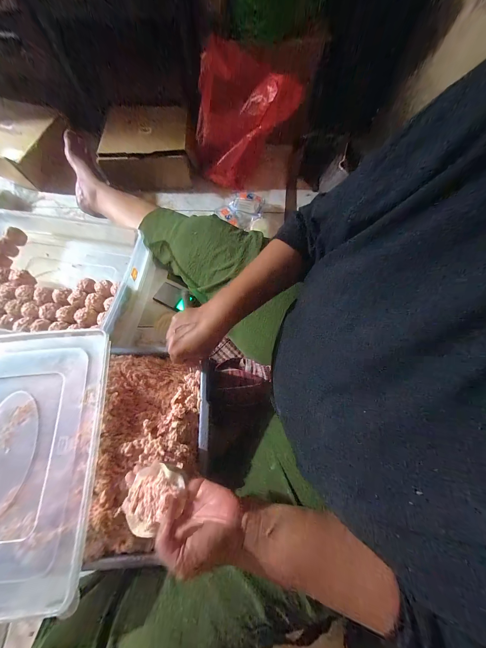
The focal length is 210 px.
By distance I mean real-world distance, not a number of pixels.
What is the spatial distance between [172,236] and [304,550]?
0.57 meters

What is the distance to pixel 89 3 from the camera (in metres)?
0.52

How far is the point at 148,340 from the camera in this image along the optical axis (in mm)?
534

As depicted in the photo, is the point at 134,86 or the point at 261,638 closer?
the point at 261,638

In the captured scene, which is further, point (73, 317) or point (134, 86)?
point (134, 86)

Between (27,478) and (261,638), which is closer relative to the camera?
(261,638)

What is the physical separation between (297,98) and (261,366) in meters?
0.67

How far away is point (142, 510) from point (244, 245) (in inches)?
17.95

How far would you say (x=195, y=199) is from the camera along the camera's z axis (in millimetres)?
709

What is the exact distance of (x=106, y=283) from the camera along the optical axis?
0.47m

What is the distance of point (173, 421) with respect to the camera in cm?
34.7

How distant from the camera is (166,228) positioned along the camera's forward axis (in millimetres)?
531

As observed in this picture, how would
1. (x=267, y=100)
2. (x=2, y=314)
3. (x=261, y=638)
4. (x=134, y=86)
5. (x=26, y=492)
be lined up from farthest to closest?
(x=134, y=86)
(x=267, y=100)
(x=2, y=314)
(x=26, y=492)
(x=261, y=638)

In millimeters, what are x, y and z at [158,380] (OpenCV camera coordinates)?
(-157, 106, 395)

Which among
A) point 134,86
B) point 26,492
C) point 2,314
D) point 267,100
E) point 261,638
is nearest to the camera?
point 261,638

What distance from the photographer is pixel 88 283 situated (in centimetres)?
47.4

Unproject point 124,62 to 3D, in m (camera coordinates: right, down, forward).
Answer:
(-0.354, -0.783, 0.637)

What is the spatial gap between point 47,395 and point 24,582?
0.750 ft

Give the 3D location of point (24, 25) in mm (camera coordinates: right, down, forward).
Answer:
(-614, -838, 599)

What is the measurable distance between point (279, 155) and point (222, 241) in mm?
429

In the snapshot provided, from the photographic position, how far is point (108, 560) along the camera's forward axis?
29.4 centimetres

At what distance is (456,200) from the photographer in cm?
19.2

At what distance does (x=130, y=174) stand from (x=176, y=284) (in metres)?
0.40
